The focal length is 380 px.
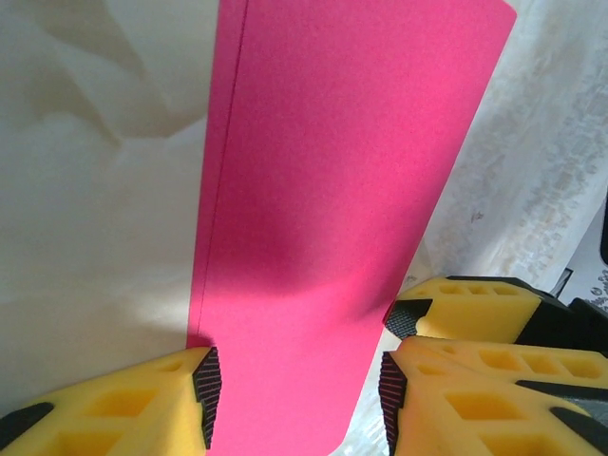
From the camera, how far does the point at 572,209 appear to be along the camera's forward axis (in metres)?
0.36

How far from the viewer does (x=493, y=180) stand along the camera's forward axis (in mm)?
175

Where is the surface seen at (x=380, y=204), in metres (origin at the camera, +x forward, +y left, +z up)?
(0.116, -0.026, 0.008)

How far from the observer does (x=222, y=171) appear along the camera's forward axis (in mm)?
73

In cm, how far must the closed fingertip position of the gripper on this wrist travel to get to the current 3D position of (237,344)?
1.8

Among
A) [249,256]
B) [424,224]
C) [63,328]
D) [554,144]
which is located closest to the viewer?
[63,328]

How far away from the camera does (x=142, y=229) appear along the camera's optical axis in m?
0.07

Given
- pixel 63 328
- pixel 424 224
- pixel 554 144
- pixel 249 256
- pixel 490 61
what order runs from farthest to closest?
1. pixel 554 144
2. pixel 424 224
3. pixel 490 61
4. pixel 249 256
5. pixel 63 328

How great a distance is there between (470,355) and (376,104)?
0.269 feet

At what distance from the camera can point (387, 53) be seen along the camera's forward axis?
8.8 centimetres

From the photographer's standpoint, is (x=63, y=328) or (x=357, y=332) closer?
(x=63, y=328)

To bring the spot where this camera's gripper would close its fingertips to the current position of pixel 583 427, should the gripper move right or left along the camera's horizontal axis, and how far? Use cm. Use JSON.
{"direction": "right", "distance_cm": 4.4}

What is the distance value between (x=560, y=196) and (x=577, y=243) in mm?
275

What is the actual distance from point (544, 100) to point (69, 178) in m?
0.20

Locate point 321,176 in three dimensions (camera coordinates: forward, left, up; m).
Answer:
(0.092, -0.006, 0.014)

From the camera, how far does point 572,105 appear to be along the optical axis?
20.7cm

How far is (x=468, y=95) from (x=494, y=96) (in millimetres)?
22

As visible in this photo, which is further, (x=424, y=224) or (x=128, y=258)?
(x=424, y=224)

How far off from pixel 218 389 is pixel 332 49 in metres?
0.08

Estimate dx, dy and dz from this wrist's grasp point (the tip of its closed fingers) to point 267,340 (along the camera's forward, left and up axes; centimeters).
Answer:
(1.5, 1.0, 0.3)

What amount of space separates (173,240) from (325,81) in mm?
46

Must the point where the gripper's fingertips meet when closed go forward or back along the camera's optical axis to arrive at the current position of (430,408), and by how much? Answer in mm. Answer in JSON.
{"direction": "back", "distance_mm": 31}

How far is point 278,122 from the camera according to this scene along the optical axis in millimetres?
76

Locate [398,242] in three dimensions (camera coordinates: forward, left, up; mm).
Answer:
(136, -37, -4)

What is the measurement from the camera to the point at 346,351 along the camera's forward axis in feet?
0.49

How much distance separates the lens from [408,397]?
0.07m

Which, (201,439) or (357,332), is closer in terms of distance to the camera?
(201,439)
